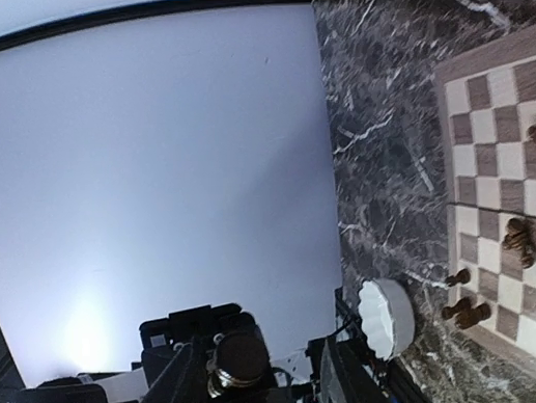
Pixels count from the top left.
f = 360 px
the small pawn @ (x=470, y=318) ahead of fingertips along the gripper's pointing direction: 13 centimeters
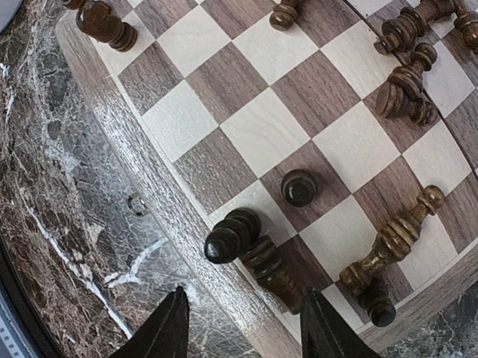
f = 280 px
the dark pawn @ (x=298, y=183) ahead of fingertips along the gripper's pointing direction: 2 centimeters
